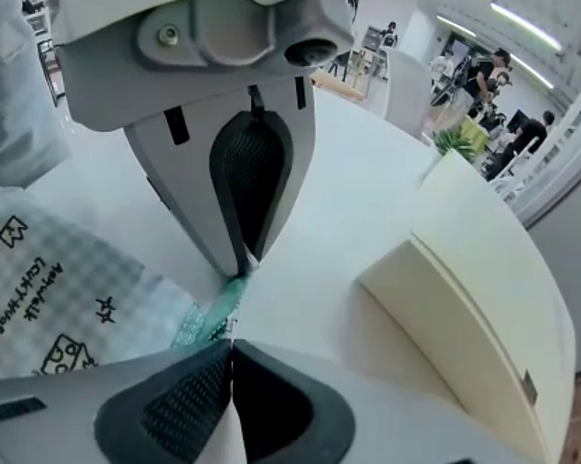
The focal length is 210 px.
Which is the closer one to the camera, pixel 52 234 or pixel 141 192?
pixel 52 234

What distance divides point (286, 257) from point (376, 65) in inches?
176.53

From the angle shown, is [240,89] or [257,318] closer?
[240,89]

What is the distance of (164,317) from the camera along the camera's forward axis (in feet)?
0.300

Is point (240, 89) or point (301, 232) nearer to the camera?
point (240, 89)

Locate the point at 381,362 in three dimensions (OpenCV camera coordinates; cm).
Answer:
(6.7, 8.9, 13.5)

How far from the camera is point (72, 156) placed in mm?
144

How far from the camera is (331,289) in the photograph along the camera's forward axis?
15.5 centimetres

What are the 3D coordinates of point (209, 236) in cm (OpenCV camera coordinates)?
(-4.2, 0.2, 10.6)

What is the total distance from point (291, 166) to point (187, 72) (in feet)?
0.251

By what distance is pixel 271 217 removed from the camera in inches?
5.22

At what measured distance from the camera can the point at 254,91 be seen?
97mm

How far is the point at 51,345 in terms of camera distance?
5.0 cm

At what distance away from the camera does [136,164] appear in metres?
0.162

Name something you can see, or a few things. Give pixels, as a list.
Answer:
- printed pouch (18, 288)

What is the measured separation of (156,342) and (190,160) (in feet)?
0.299

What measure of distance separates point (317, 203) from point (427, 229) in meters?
0.097

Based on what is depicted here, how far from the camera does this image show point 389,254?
133 mm
